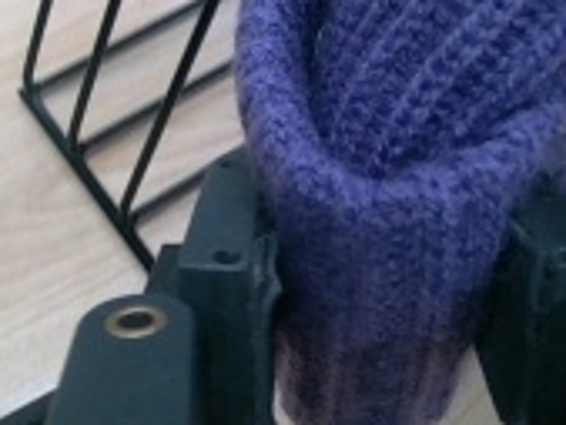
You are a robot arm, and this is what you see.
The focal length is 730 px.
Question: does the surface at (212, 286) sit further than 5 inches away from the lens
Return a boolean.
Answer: false

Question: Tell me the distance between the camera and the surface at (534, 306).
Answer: 3.1 inches.

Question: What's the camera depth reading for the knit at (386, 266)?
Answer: The depth is 3.2 inches.

